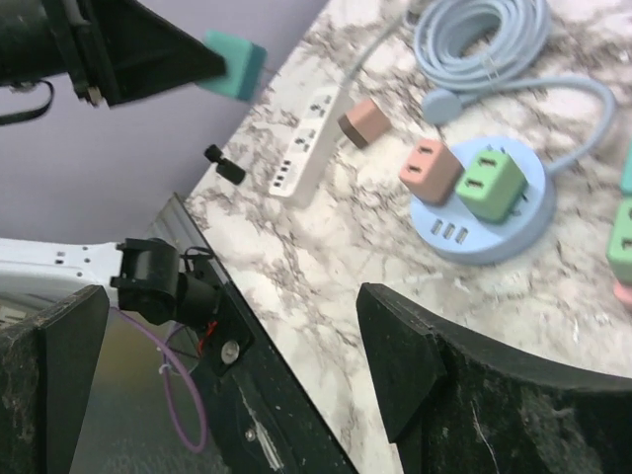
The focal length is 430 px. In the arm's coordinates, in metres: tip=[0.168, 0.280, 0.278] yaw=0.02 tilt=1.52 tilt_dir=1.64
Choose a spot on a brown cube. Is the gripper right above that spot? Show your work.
Brown cube: at (364, 122)
Spot straight below the gripper: (494, 420)
Error right in the picture ≈ -0.023 m
Error up in the picture ≈ 0.313 m
Picture right, in the arm's axes = (cos(yaw), sin(yaw)) = (cos(0.02), sin(0.02)) = (1.000, 0.020)
Picture up, in the arm's axes = (-sin(yaw), cos(yaw)) = (-0.020, 1.000)
Move = error right × picture right + error up × picture up = -0.023 × (1.000, 0.020) + 0.313 × (-0.020, 1.000) = (-0.029, 0.313) m
Target = tip + move = (0.168, 0.280) + (-0.029, 0.313) = (0.139, 0.593) m
Distance to move = √((-0.029)² + 0.313²) = 0.314 m
Lined up (within 0.02 m)? 0.314 ≥ 0.02, so no
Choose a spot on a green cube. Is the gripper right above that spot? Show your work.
Green cube: at (492, 182)
Spot straight below the gripper: (494, 420)
Error right in the picture ≈ 0.070 m
Error up in the picture ≈ 0.135 m
Picture right, in the arm's axes = (cos(yaw), sin(yaw)) = (cos(0.02), sin(0.02)) = (1.000, 0.020)
Picture up, in the arm's axes = (-sin(yaw), cos(yaw)) = (-0.020, 1.000)
Move = error right × picture right + error up × picture up = 0.070 × (1.000, 0.020) + 0.135 × (-0.020, 1.000) = (0.067, 0.136) m
Target = tip + move = (0.168, 0.280) + (0.067, 0.136) = (0.235, 0.416) m
Distance to move = √(0.067² + 0.136²) = 0.152 m
Lined up (within 0.02 m)? 0.152 ≥ 0.02, so no
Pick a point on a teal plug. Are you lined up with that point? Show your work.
Teal plug: at (245, 54)
Spot straight below the gripper: (494, 420)
Error right in the picture ≈ -0.024 m
Error up in the picture ≈ 0.216 m
Picture right, in the arm's axes = (cos(yaw), sin(yaw)) = (cos(0.02), sin(0.02)) = (1.000, 0.020)
Picture up, in the arm's axes = (-sin(yaw), cos(yaw)) = (-0.020, 1.000)
Move = error right × picture right + error up × picture up = -0.024 × (1.000, 0.020) + 0.216 × (-0.020, 1.000) = (-0.028, 0.216) m
Target = tip + move = (0.168, 0.280) + (-0.028, 0.216) = (0.140, 0.496) m
Distance to move = √((-0.028)² + 0.216²) = 0.218 m
Lined up (within 0.02 m)? 0.218 ≥ 0.02, so no
